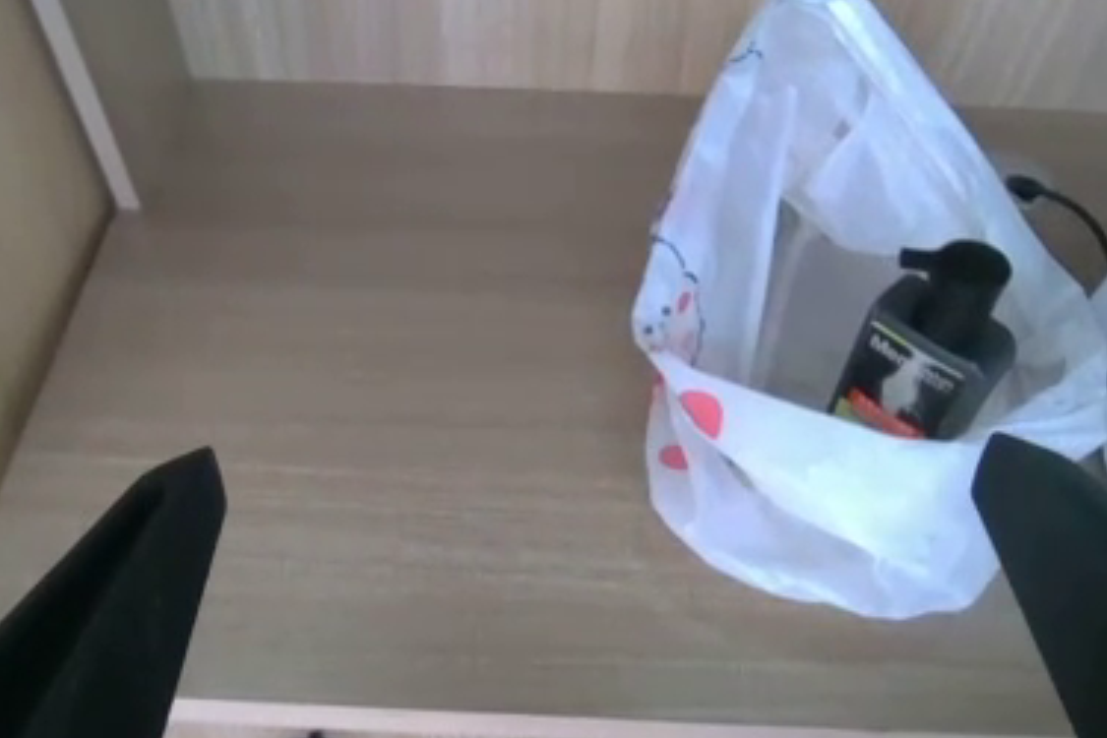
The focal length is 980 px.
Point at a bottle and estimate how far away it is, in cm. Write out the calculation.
Position in the image: (934, 352)
Edges: (869, 310), (1001, 371)
Size in the image = √((1001 − 869)² + (371 − 310)²) = 145 px
True size ≈ 6.2 cm
Depth = focal length × true size / size in the image = 980 × 6.2 / 145 = 41.9 cm
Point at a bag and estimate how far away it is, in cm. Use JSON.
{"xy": [836, 172], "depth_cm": 57.7}
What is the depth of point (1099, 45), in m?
0.64
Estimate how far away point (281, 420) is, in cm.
52.3
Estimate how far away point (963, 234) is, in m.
0.54
